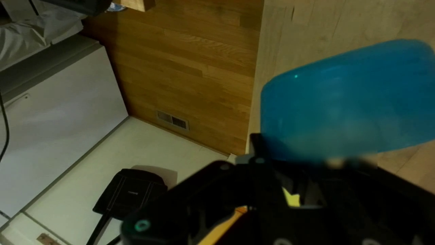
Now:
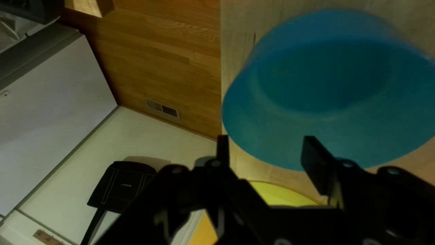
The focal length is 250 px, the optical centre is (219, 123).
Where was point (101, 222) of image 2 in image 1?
[105, 229]
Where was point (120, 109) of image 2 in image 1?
[130, 119]
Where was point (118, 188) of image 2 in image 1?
[124, 195]
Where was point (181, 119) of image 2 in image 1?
[190, 131]
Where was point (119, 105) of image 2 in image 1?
[129, 115]
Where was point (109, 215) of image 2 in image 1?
[113, 222]
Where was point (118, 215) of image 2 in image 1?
[122, 223]
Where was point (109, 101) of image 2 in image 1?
[121, 110]
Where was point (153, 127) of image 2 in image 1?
[161, 138]
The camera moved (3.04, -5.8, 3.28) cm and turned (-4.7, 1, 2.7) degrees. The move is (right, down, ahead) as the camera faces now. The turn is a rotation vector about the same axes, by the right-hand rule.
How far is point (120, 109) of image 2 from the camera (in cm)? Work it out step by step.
Match in image 1: (130, 119)
Lens distortion: small
Without the rotation = (130, 119) rotated by (4.7, -1, -2.7) degrees = (124, 103)
Parallax in y = 103 - 109 = -6 px, too small to triangulate
Depth by eye: about 228.6 cm
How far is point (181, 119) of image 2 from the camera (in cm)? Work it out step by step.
Match in image 1: (190, 131)
Lens distortion: small
Without the rotation = (190, 131) rotated by (4.7, -1, -2.7) degrees = (185, 112)
Parallax in y = 112 - 119 = -7 px, too small to triangulate
Depth by eye: about 205.4 cm
